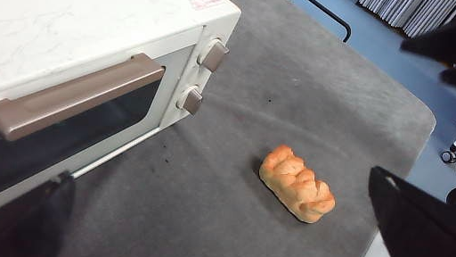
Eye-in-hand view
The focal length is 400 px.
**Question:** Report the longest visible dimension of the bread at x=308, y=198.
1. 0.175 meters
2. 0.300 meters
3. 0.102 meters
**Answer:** 3

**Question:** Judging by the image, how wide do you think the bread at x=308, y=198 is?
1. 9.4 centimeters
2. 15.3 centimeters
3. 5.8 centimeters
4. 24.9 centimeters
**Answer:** 3

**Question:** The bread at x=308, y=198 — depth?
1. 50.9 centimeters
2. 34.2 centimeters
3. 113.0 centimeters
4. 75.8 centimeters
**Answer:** 1

